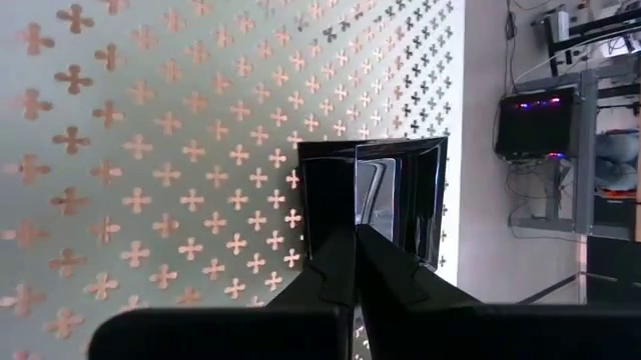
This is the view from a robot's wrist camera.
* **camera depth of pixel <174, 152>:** 4.0 in
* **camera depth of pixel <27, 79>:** 3.1 in
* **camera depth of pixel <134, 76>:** 3.6 in
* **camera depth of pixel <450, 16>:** 8.0 in
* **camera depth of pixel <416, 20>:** 7.1 in
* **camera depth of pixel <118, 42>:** 3.5 in
